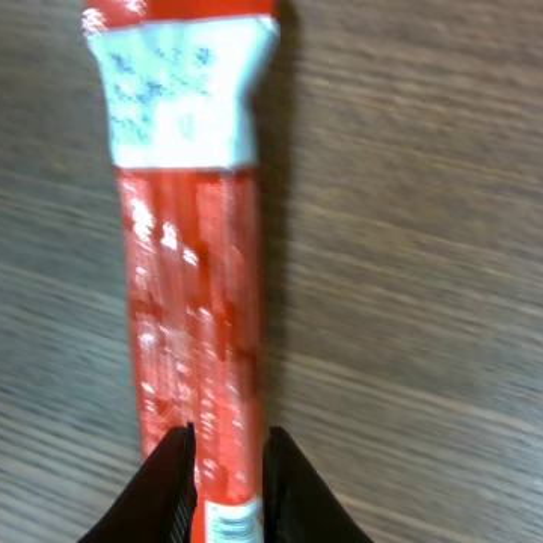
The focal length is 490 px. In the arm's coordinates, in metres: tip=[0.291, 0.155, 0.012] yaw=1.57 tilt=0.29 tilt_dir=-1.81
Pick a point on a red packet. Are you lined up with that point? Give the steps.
Red packet: at (183, 50)
Spot straight below the gripper: (240, 418)
Offset right in the picture ≈ -0.013 m
Offset up in the picture ≈ 0.072 m
Picture right, in the arm's axes = (cos(yaw), sin(yaw)) = (cos(1.57), sin(1.57)) = (0.001, 1.000)
Picture up, in the arm's axes = (-sin(yaw), cos(yaw)) = (-1.000, 0.001)
Move = offset right × picture right + offset up × picture up = -0.013 × (0.001, 1.000) + 0.072 × (-1.000, 0.001) = (-0.072, -0.013) m
Goal = tip + move = (0.291, 0.155) + (-0.072, -0.013) = (0.219, 0.142) m
Distance to move = √((-0.072)² + (-0.013)²) = 0.073 m
Lined up (within 0.02 m)? 0.073 ≥ 0.02, so no
